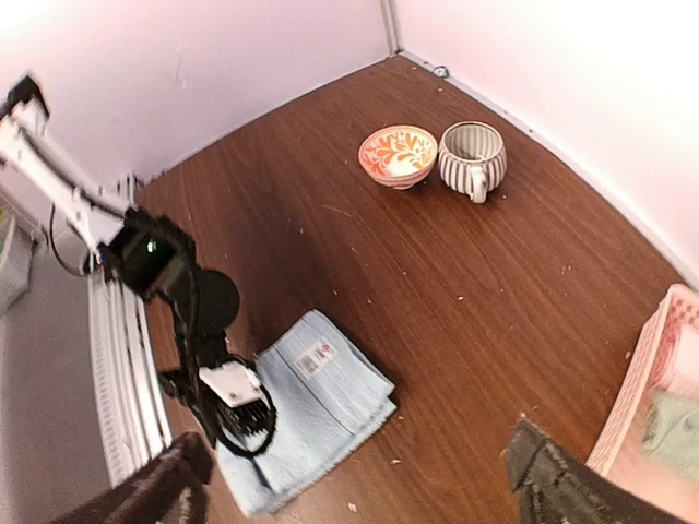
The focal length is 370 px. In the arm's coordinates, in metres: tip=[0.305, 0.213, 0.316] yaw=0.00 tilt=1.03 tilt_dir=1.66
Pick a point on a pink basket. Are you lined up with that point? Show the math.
Pink basket: at (629, 474)
Where the gripper would land, going straight down: (407, 477)
Offset right in the image ≈ 0.245 m
Offset up in the image ≈ -0.042 m
Image right, in the arm's axes = (cos(yaw), sin(yaw)) = (cos(0.00), sin(0.00)) = (1.000, 0.000)
Image up, in the arm's axes = (-sin(yaw), cos(yaw)) = (0.000, 1.000)
Move = offset right × image right + offset up × image up = 0.245 × (1.000, 0.000) + (-0.042) × (0.000, 1.000) = (0.245, -0.042) m
New position = tip + move = (0.305, 0.213) + (0.245, -0.042) = (0.550, 0.171) m
Distance to move = √(0.245² + (-0.042)²) = 0.249 m
Lined up (within 0.02 m)? 0.249 ≥ 0.02, so no
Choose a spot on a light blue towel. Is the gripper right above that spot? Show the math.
Light blue towel: at (329, 393)
Where the gripper would land, going straight down: (407, 477)
Offset right in the image ≈ -0.083 m
Offset up in the image ≈ 0.100 m
Image right, in the arm's axes = (cos(yaw), sin(yaw)) = (cos(0.00), sin(0.00)) = (1.000, 0.000)
Image up, in the arm's axes = (-sin(yaw), cos(yaw)) = (0.000, 1.000)
Move = offset right × image right + offset up × image up = -0.083 × (1.000, 0.000) + 0.100 × (0.000, 1.000) = (-0.083, 0.100) m
New position = tip + move = (0.305, 0.213) + (-0.083, 0.100) = (0.222, 0.313) m
Distance to move = √((-0.083)² + 0.100²) = 0.130 m
Lined up (within 0.02 m)? 0.130 ≥ 0.02, so no
